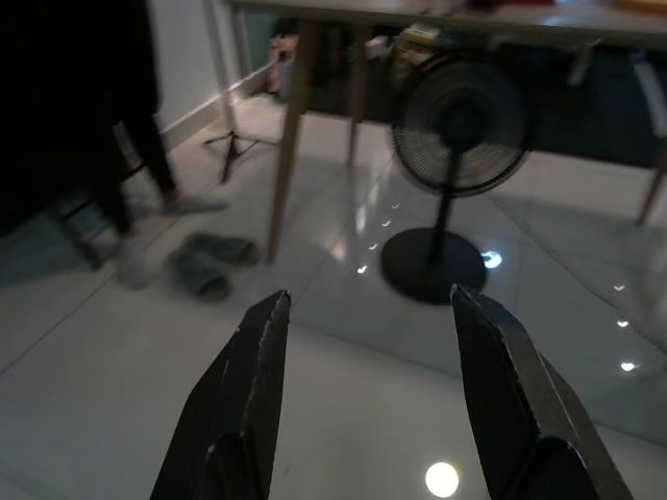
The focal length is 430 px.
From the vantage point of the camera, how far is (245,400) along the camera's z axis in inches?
2.79

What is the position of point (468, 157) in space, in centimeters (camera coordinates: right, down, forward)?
(29.3, -20.3, 96.1)

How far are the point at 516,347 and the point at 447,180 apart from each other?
3.121 ft

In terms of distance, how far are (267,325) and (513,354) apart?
0.153 ft

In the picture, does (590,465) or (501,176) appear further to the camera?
(501,176)

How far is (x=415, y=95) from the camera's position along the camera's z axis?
3.058ft

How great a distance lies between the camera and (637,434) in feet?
2.907

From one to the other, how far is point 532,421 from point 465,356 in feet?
0.100

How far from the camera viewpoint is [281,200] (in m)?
1.172

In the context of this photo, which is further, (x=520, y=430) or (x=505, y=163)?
(x=505, y=163)

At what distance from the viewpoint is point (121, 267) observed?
1224 mm

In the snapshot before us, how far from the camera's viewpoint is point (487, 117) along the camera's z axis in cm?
90.8

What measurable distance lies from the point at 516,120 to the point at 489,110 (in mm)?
60

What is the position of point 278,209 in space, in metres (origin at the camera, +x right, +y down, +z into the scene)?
(-0.166, -0.105, 1.188)

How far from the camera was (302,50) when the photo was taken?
920 millimetres

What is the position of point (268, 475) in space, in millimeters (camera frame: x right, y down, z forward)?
(-14, 46, 86)

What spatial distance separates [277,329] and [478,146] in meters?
0.942

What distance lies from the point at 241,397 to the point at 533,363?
5.2 centimetres

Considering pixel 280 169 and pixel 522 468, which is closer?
pixel 522 468

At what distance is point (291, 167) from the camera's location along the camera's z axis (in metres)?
1.118

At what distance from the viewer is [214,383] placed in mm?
76
